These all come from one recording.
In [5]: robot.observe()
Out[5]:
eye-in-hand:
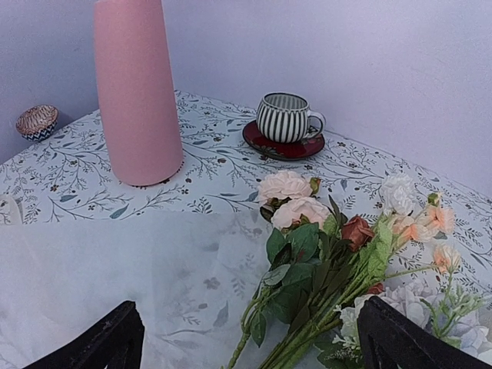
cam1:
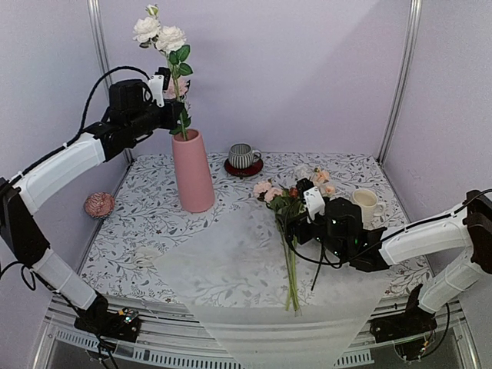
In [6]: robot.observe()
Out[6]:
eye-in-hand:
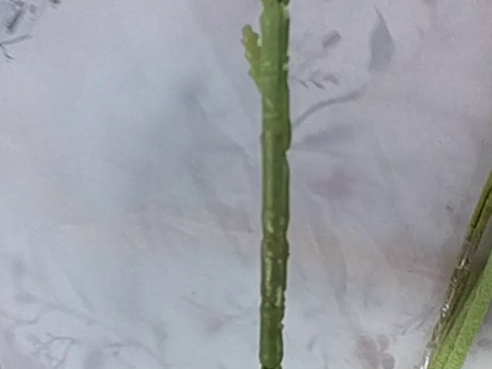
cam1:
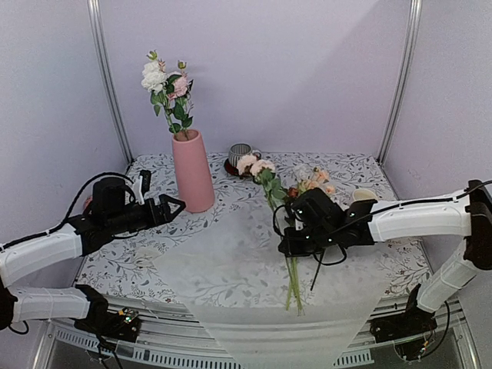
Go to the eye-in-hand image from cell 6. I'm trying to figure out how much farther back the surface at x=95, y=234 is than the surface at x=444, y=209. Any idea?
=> 8 cm
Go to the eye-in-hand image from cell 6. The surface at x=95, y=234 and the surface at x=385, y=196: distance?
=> 16 cm
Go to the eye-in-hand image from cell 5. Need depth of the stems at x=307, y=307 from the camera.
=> 23 cm
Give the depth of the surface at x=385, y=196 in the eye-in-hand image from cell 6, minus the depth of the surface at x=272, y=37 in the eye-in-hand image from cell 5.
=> -34 cm
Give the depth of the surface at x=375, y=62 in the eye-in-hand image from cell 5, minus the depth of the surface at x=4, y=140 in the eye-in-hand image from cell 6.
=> 13 cm
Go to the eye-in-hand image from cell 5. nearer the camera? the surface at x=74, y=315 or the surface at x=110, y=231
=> the surface at x=74, y=315
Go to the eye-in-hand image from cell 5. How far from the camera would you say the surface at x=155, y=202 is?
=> 36 cm
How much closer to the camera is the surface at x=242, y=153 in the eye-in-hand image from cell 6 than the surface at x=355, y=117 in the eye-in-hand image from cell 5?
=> 31 cm
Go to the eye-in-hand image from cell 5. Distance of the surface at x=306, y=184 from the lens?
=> 33 cm
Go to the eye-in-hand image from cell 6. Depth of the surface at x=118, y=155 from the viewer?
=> 23 cm
